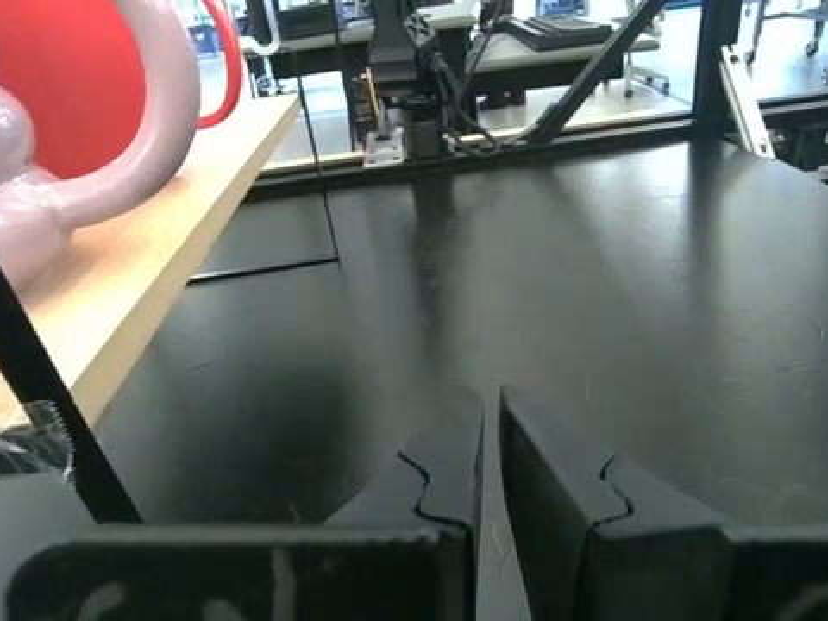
Question: How far forward is the red mug at (68,68), measured from the fingertips along where the gripper points?
1) 105mm 2) 218mm
Answer: 1

Question: How much should the hand move in the plane at right angles to the fingers to point right at the red mug at (68,68)?
1) 135mm left, then 70mm up 2) 135mm right, then 70mm down 3) 135mm right, then 70mm up 4) 135mm left, then 70mm down
Answer: 1

